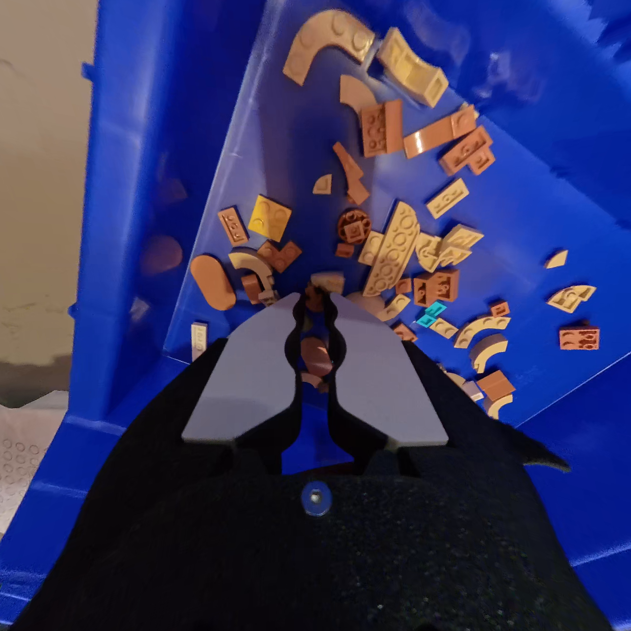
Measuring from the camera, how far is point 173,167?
0.084 meters

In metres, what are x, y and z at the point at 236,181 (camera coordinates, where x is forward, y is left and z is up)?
(0.116, 0.035, 0.059)

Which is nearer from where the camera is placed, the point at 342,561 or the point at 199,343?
the point at 342,561

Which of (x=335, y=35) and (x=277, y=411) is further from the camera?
(x=335, y=35)

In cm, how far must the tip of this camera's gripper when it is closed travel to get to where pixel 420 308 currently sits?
6.0

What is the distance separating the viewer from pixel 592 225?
126 mm

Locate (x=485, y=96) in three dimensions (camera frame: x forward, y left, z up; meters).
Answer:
(0.093, -0.060, 0.077)

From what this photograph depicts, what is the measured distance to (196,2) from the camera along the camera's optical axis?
6.1cm

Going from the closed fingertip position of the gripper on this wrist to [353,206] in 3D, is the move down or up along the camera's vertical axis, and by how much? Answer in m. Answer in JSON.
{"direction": "up", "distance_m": 0.041}

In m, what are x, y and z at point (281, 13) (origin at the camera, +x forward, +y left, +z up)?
(0.089, 0.012, 0.102)

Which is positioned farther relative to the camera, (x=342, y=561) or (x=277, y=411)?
(x=277, y=411)

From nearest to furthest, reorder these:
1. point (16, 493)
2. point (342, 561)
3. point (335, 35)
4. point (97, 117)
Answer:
point (342, 561)
point (97, 117)
point (335, 35)
point (16, 493)

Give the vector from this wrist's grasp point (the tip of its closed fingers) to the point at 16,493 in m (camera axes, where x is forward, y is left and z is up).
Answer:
(0.030, 0.196, -0.126)

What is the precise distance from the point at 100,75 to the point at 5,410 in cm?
20.4

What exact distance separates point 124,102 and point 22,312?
159mm

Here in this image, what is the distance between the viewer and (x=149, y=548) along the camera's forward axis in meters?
0.043

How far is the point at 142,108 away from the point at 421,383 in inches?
4.09

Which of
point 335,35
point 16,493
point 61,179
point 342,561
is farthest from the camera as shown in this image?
point 16,493

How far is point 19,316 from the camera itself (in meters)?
0.153

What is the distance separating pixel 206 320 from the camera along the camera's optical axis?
154mm

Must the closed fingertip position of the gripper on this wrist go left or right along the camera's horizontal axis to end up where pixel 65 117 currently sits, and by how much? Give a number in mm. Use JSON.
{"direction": "left", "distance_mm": 100}

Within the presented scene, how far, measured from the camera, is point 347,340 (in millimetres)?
95

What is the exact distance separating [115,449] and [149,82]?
8.6cm

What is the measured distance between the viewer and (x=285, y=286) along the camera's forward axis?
5.65 inches

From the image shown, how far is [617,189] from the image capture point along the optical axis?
10.2 centimetres

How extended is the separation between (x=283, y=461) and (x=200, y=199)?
0.473ft

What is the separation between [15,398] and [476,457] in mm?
281
